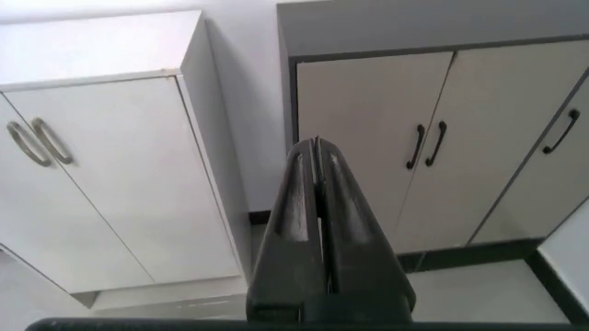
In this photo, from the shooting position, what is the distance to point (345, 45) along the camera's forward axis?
500 mm
